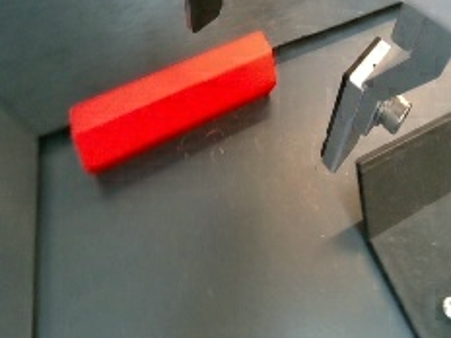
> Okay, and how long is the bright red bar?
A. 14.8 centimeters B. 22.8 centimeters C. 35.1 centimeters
A
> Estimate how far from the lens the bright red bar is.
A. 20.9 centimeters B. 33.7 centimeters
A
